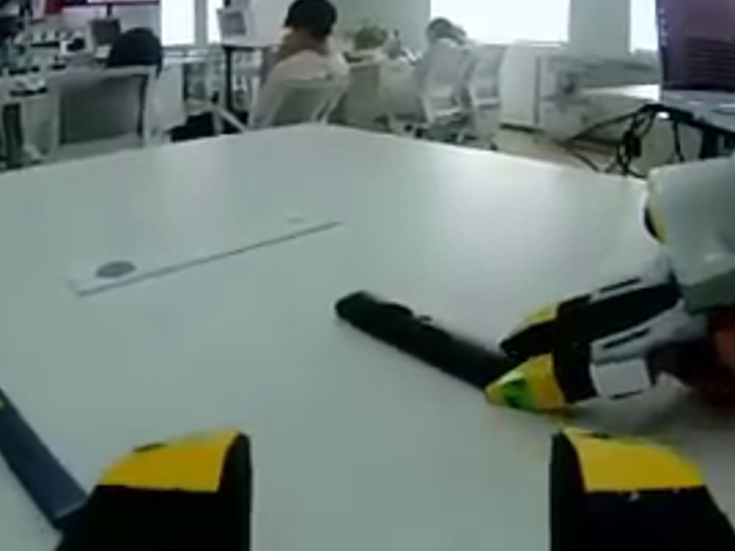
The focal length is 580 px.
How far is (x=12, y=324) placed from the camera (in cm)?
39.8

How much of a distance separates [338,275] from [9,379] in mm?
287

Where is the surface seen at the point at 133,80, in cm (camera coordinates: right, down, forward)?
(-92.2, -72.7, 201.7)

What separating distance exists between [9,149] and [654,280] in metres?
3.182

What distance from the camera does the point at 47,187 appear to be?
0.783m

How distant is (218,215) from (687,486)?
2.078 ft

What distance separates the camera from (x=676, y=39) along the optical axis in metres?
0.762

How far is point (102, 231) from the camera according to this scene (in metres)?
0.601

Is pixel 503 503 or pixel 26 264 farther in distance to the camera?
pixel 26 264

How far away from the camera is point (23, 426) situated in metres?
0.273

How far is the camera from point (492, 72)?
13.356 feet

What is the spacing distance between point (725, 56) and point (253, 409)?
0.919 metres

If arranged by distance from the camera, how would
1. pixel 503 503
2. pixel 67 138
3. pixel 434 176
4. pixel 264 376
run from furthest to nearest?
pixel 67 138 → pixel 434 176 → pixel 264 376 → pixel 503 503

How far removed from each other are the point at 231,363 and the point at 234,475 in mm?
276

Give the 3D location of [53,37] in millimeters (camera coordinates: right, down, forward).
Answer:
(-3242, -2291, 4868)

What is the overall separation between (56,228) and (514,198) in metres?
0.571

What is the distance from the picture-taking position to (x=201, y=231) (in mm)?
605

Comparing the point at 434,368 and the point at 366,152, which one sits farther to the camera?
the point at 366,152

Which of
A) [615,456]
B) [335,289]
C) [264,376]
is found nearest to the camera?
[615,456]

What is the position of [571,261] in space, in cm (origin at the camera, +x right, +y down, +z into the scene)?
(19.3, -0.9, 52.4)

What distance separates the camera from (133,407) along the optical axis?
321 mm

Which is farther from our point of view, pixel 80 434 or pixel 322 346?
pixel 322 346

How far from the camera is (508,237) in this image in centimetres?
59.1
